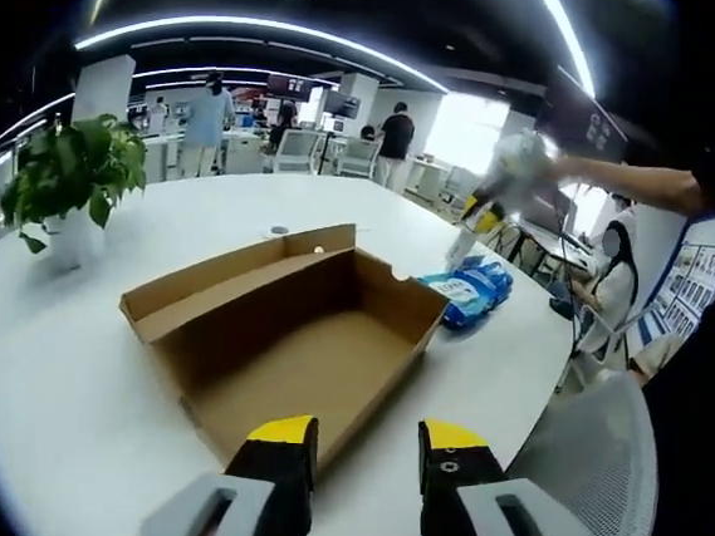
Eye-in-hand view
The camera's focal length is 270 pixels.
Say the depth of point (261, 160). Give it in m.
2.689

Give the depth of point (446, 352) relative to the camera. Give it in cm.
35.8

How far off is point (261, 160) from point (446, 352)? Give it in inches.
116.5

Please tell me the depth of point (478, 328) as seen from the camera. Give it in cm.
42.8

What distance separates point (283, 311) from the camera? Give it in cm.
31.0

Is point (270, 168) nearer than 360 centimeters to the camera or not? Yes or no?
yes

